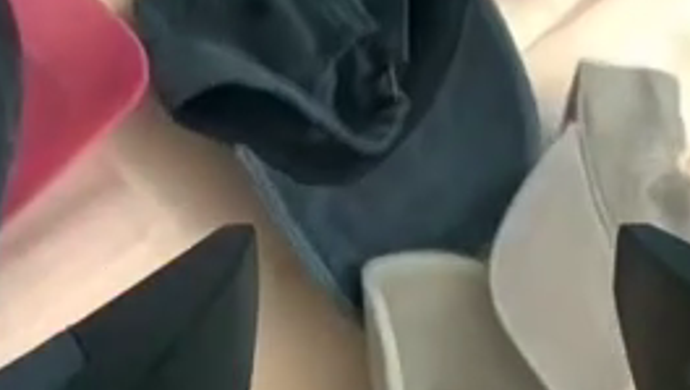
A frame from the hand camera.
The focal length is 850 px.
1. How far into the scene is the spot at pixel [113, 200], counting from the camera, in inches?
approximately 14.8 in
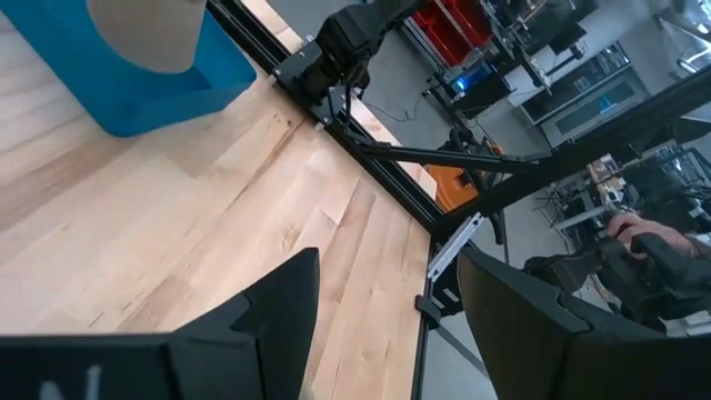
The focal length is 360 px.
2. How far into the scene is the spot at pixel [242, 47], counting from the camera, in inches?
approximately 23.2 in
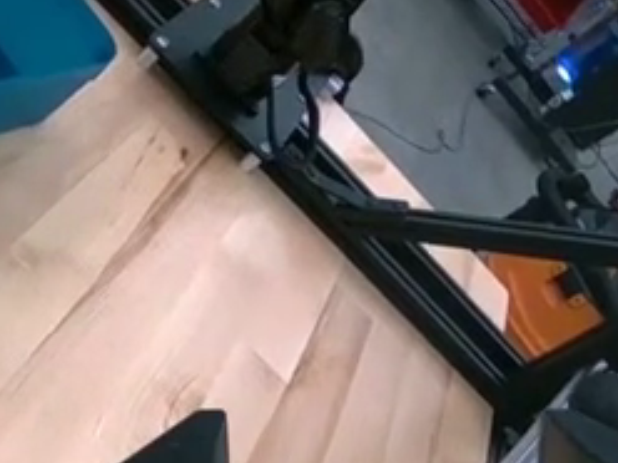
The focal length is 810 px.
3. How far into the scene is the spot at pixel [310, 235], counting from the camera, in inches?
approximately 25.8 in
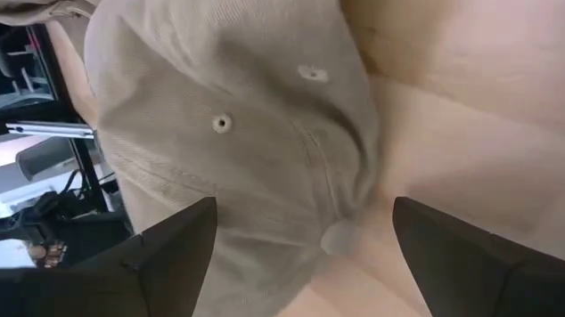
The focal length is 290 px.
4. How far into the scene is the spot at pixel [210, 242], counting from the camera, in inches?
approximately 3.8 in
